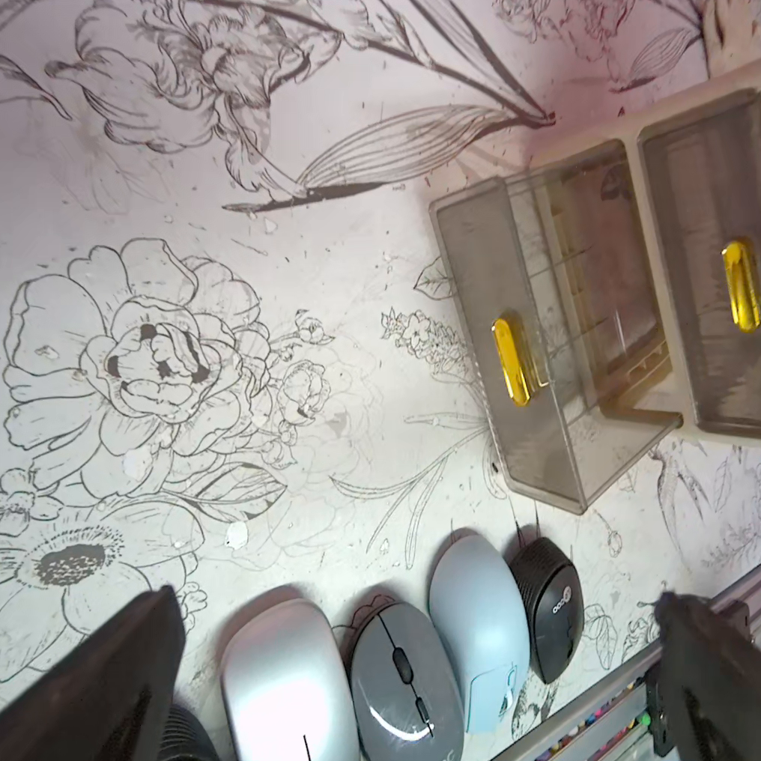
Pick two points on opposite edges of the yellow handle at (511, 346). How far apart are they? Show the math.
Real size ~ 5.2 cm
Edges: (504, 314), (526, 405)
Size in pixels = sqrt((526 - 504)**2 + (405 - 314)**2) = 94 px
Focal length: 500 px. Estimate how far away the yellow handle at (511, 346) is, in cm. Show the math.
Depth = focal length * real size / size in pixels = 500 * 5.2 / 94 = 27.7 cm
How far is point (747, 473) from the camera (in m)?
0.60
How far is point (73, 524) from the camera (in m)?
0.21
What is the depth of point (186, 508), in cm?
23.2
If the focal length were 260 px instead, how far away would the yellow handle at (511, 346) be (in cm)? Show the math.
Depth = focal length * real size / size in pixels = 260 * 5.2 / 94 = 14.4 cm
